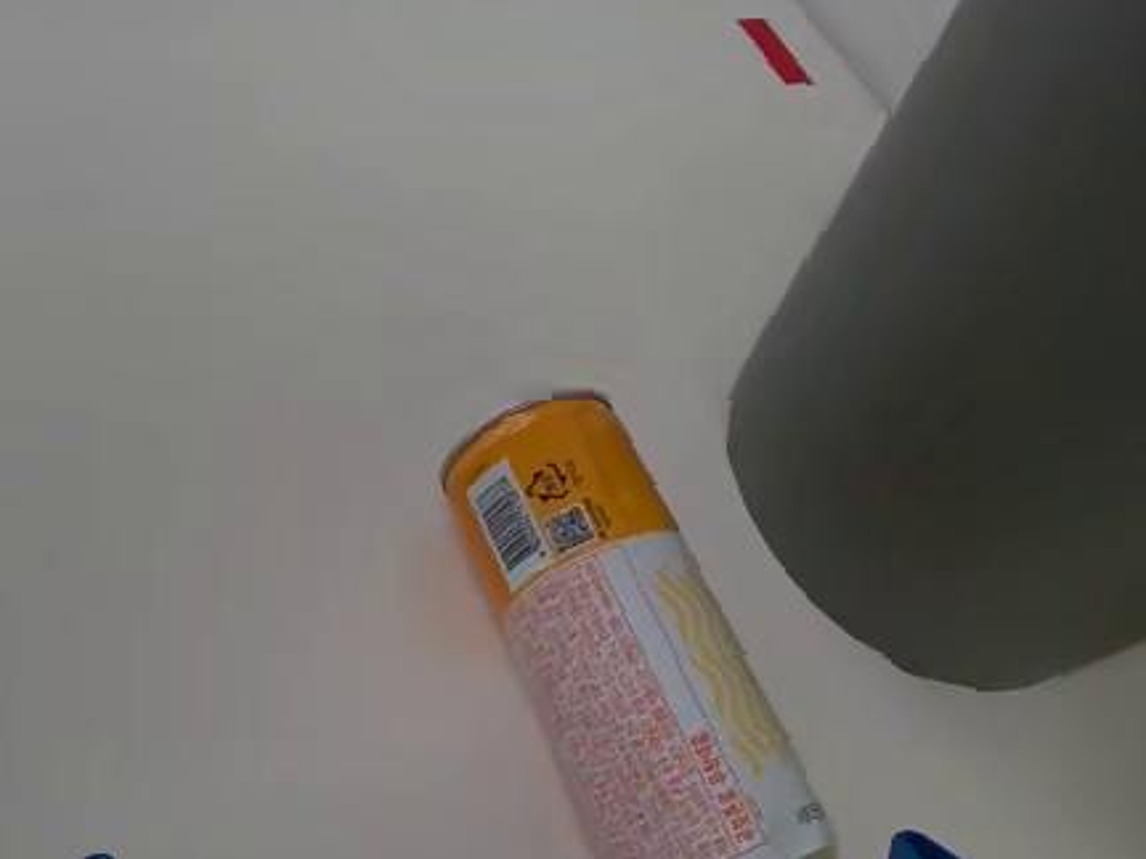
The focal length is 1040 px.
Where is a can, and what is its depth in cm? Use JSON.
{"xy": [635, 661], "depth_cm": 24.0}
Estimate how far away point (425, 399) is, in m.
0.33
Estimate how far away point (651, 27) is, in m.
0.47
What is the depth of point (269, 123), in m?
0.36
